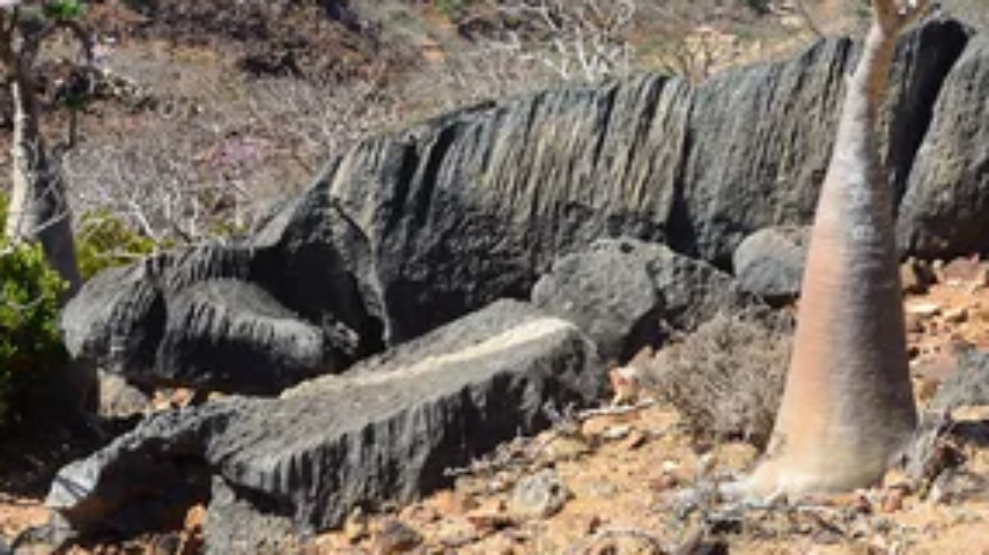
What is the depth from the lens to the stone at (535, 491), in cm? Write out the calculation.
Opposite edges: (510, 494), (570, 494)
Physical span across the view ~ 20.1 cm
Span in the image = 570 - 510 = 60 px
Focal length ~ 1760 px
Distance = focal length * physical span / span in the image = 1760 * 20.1 / 60 = 589.6 cm
